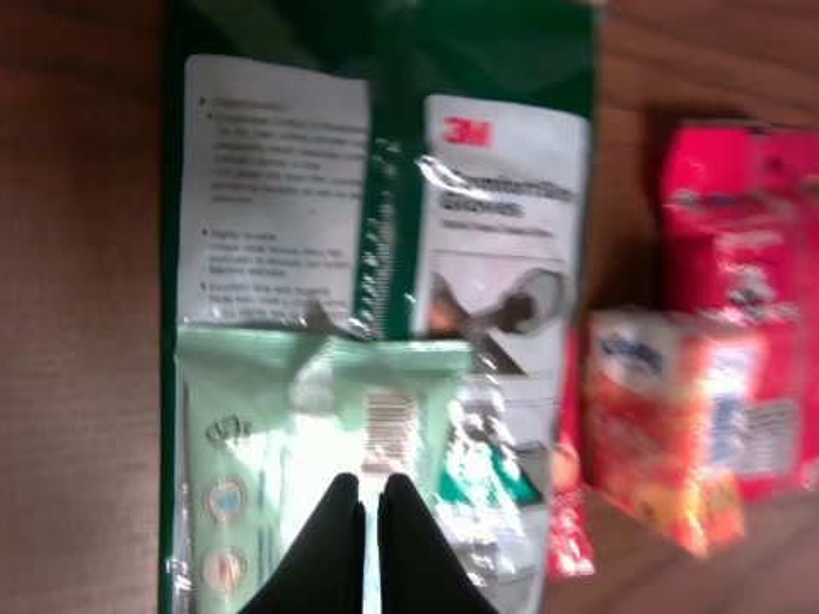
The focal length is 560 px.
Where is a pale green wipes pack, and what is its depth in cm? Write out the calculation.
Pixel: (311, 408)
Opposite edges: (181, 470), (439, 470)
Size in pixels = 439 - 181 = 258 px
True size ≈ 7.4 cm
Distance = focal length × true size / size in pixels = 560 × 7.4 / 258 = 16.1 cm
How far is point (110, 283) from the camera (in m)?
0.16
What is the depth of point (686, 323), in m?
0.18
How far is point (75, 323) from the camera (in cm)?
15.4
